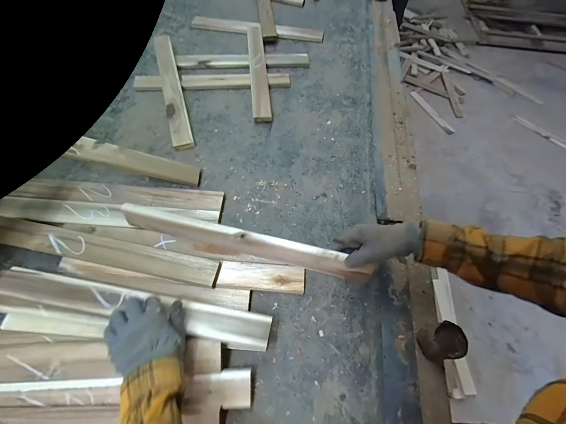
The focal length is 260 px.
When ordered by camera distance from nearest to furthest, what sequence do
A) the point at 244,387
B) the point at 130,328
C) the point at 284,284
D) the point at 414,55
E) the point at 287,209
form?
1. the point at 130,328
2. the point at 244,387
3. the point at 284,284
4. the point at 287,209
5. the point at 414,55

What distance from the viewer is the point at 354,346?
46.2 cm

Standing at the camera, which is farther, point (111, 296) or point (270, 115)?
point (270, 115)

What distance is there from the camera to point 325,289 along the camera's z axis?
0.506 meters

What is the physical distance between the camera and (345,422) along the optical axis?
0.411 metres

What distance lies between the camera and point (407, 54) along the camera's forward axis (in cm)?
203.7

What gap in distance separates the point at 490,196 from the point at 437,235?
5.300ft

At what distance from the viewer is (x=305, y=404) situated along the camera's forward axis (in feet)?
1.384

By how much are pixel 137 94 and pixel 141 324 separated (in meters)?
0.650

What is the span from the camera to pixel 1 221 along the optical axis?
511mm

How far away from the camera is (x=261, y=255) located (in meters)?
0.475

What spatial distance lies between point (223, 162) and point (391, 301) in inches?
19.00

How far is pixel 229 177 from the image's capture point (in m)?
0.626

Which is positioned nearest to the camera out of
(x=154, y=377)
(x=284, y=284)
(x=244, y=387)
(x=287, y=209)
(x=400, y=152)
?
(x=154, y=377)

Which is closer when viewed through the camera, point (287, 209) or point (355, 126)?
point (287, 209)

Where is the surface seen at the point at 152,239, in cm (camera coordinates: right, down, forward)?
(-25.8, 5.5, 52.1)

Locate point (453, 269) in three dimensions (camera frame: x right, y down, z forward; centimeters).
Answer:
(25.5, 8.5, 39.3)

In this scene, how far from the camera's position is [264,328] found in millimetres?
420

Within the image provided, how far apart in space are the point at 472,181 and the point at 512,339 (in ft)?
2.980

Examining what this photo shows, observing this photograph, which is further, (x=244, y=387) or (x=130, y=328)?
(x=244, y=387)

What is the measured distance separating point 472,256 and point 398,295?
0.579 ft

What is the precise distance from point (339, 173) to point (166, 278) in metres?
0.443

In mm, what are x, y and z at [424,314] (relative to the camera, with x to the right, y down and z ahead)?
(265, 191, 490)
